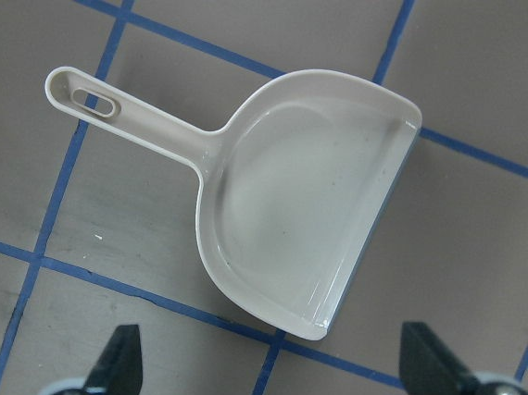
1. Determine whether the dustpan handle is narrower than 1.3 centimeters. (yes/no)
no
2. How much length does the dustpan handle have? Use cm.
13.0 centimeters
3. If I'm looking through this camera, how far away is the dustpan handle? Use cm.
32.4 centimeters
